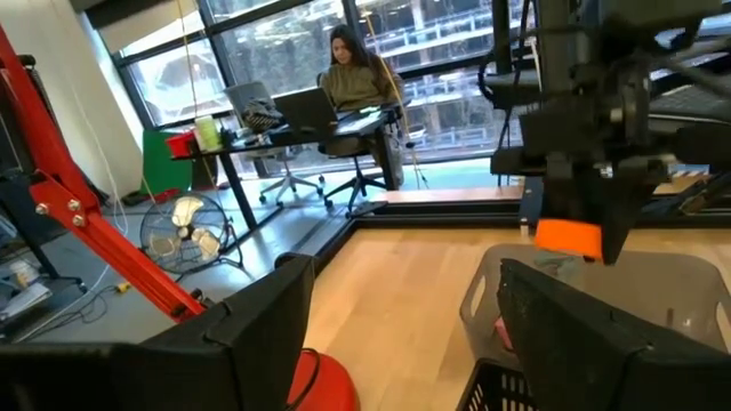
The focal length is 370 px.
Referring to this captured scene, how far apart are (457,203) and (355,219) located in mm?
199

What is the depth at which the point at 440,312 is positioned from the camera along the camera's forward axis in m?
0.466

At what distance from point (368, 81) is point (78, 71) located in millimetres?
3774

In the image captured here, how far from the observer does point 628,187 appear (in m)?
0.268

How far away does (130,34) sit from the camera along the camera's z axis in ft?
13.338

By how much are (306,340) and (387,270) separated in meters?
0.170

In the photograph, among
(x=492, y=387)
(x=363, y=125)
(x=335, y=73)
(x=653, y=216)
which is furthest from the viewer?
(x=335, y=73)

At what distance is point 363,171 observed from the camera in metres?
3.310

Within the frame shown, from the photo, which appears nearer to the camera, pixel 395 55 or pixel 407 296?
pixel 407 296

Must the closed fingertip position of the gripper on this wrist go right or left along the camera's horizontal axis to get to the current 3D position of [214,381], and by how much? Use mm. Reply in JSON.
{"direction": "left", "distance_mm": 33}

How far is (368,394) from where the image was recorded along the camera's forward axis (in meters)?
0.378

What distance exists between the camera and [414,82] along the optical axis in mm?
3351

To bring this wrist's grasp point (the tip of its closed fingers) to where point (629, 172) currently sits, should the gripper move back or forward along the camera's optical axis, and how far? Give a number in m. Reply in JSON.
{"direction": "forward", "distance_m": 0.151}

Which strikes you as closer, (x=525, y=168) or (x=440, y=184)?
(x=525, y=168)

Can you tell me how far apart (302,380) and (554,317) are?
347 millimetres

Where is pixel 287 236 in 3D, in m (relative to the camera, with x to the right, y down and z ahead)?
(-0.644, 0.221, 2.924)

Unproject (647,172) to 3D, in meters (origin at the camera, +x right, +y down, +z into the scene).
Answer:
(0.193, -0.025, 0.253)

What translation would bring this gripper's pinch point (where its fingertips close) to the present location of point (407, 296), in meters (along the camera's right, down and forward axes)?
(0.043, 0.101, 0.400)

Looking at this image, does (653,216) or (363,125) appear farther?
(363,125)

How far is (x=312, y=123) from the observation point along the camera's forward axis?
229.4cm

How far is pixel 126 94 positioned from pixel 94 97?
1.177ft

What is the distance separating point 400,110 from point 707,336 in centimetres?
218.7

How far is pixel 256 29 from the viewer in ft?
12.033

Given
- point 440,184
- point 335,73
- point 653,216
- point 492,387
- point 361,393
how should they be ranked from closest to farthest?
1. point 492,387
2. point 361,393
3. point 653,216
4. point 335,73
5. point 440,184

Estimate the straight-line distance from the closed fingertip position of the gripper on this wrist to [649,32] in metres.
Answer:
0.241

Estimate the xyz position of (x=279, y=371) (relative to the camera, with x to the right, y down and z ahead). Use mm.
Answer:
(-20, 36, 81)

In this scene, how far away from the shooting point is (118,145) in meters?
4.529
